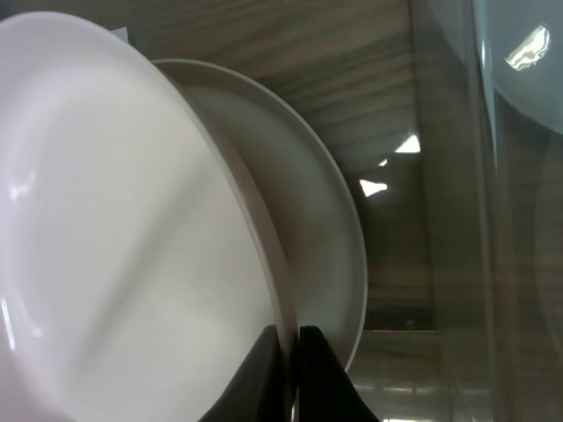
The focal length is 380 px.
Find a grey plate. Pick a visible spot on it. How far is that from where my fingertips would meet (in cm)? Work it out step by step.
Where the fingertips would meet: pixel (285, 349), depth ≈ 9.5 cm
Grey plate: pixel (275, 141), depth ≈ 18.4 cm
Ahead = object depth − fingertip depth = 18.4 − 9.5 = 8.9 cm
Right of the fingertips ≈ -0.5 cm
Down from the fingertips ≈ -6.8 cm
Straight-line distance = √(ahead² + right² + down²) = √(8.9² + (-0.5)² + (-6.8)²) = 11.2 cm
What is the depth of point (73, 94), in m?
0.13
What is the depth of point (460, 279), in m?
0.17
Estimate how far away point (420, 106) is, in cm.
16.7
